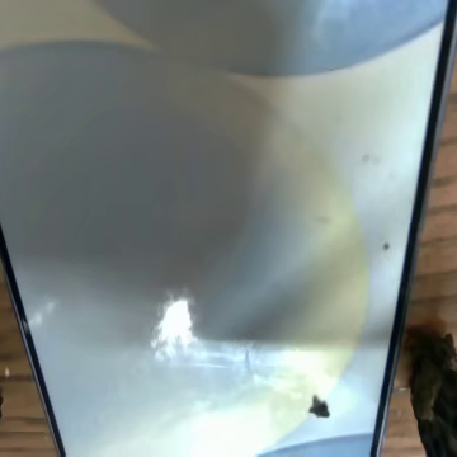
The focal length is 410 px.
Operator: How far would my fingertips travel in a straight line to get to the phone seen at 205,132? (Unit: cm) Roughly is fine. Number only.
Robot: 6
